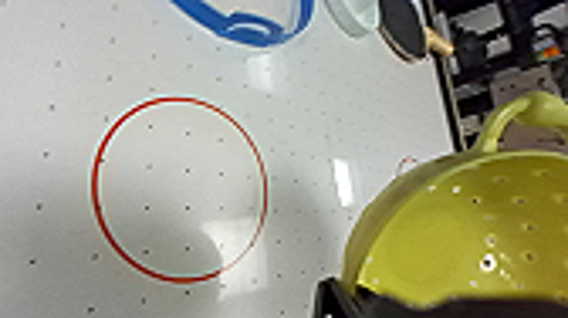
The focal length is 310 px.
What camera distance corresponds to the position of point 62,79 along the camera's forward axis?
0.535 feet

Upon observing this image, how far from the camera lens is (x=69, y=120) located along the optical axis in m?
0.161

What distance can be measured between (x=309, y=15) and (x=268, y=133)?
5.62 inches

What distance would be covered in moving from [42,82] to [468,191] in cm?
23.6

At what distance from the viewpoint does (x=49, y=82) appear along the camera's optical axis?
15.9 centimetres

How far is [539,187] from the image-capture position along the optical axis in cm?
16.0

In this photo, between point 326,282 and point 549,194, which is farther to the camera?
point 549,194

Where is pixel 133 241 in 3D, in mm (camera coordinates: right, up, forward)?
(-83, -46, 169)

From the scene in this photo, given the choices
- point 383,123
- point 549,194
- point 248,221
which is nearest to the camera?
point 549,194

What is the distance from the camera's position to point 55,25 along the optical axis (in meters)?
0.167

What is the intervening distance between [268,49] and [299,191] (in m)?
0.136

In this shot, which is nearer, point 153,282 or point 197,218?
point 153,282

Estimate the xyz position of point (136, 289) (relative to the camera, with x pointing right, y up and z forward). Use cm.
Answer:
(-7.9, -7.0, 16.5)

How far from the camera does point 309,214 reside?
0.284 m

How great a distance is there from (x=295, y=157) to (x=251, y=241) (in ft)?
0.306

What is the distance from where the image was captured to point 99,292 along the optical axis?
153 millimetres

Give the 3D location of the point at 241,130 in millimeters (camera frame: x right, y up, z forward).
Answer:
(-33, 23, 242)

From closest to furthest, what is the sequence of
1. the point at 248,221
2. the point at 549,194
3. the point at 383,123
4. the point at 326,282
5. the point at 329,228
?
the point at 326,282 → the point at 549,194 → the point at 248,221 → the point at 329,228 → the point at 383,123

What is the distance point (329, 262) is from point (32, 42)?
26.9cm

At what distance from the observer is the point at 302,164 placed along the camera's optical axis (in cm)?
29.2

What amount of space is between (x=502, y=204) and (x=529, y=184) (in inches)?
0.73

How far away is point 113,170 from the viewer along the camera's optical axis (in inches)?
6.69

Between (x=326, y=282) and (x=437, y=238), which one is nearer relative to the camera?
(x=326, y=282)
